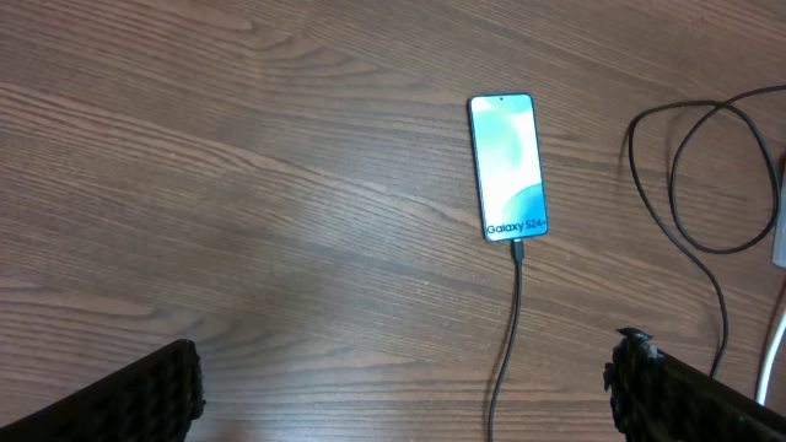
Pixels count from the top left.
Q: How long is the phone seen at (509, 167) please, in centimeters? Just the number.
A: 15.6
